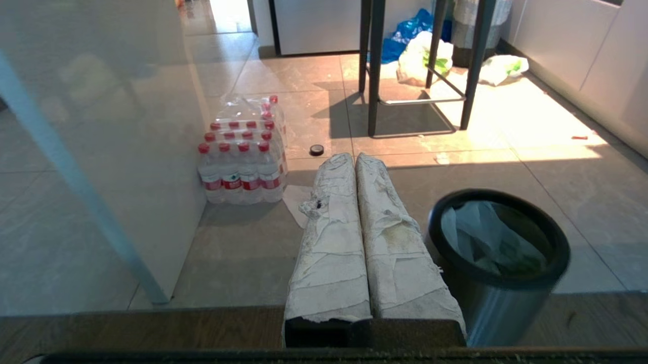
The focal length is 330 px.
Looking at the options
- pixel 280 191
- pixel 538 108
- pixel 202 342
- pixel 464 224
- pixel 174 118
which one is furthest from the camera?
pixel 538 108

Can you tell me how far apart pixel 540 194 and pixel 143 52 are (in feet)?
3.99

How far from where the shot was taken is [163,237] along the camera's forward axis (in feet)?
2.68

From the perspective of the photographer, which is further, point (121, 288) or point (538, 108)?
point (538, 108)

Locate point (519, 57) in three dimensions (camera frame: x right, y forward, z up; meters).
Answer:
(1.089, 1.812, 0.714)

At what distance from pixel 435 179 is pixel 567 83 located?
37.00 inches

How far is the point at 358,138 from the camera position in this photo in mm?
1370

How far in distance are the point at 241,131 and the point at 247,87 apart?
86.3cm

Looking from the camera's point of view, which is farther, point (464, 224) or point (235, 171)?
point (235, 171)

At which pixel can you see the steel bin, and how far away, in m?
(498, 298), 0.477 m

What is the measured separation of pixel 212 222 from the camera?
103.3 centimetres

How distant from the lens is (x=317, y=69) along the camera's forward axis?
77.77 inches

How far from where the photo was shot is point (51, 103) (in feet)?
1.66

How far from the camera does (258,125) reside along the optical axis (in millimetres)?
1079

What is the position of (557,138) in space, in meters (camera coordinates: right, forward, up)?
(0.938, 1.307, 0.187)

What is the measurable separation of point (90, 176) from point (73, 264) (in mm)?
526

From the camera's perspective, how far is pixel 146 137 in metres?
0.76

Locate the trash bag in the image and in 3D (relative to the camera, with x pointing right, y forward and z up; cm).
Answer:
(478, 242), at (30.1, 63.9, -11.3)

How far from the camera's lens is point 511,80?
174.5 cm
